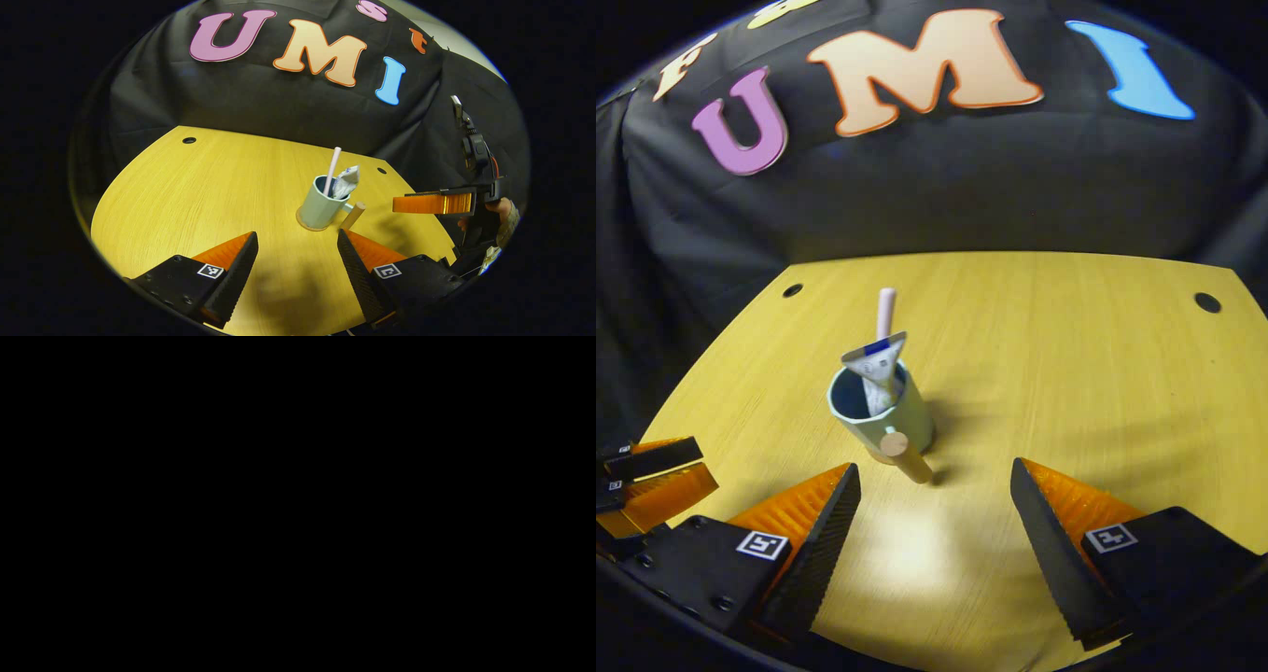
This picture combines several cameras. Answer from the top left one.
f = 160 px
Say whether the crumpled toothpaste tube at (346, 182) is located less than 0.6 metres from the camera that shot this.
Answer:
yes
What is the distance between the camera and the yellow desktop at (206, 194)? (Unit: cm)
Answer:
around 31.7 centimetres
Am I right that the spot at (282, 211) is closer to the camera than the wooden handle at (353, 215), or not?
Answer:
no
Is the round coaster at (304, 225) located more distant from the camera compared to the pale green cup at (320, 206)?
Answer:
yes
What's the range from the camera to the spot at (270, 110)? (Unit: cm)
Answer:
around 56.9 centimetres
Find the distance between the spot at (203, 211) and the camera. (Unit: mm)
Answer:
around 275 millimetres
